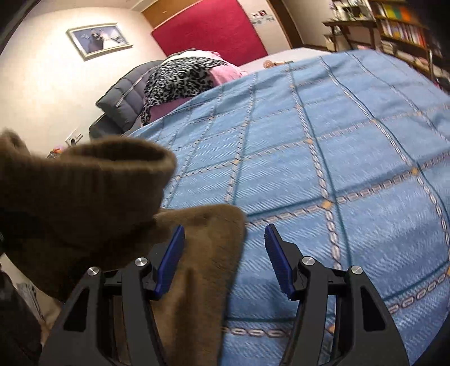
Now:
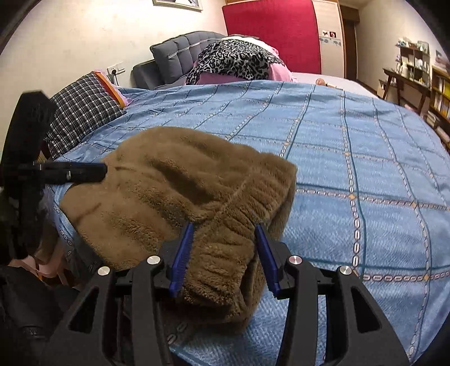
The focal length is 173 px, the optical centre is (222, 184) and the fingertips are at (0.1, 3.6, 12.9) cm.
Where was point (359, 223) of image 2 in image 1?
[340, 250]
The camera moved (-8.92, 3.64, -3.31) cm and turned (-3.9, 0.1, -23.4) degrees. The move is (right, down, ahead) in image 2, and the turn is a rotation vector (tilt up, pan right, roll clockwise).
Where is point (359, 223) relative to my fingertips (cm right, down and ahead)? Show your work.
Match in image 1: (340, 250)
Lens distortion: too large to triangulate
Estimated depth ≈ 15.8 cm
Right of the camera ≈ 16.7 cm
Down from the camera ≈ 4.8 cm
Offset = (right, down, depth) - fingertips = (16.7, 4.8, 15.8) - (0.1, 3.6, 12.9) = (16.6, 1.2, 2.9) cm
Is that point where the fingertips would close? no
